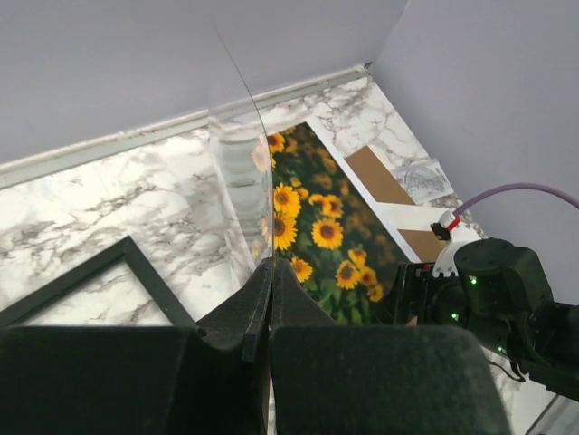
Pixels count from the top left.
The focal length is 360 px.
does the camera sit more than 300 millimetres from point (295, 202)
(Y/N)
Y

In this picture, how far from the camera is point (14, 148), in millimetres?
That's 477 millimetres.

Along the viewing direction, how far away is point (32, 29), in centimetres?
Depth: 35.6 centimetres.

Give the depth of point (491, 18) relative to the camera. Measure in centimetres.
Around 58.1 centimetres.

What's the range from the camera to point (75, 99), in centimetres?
46.0 centimetres.

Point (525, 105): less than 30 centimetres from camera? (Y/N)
N

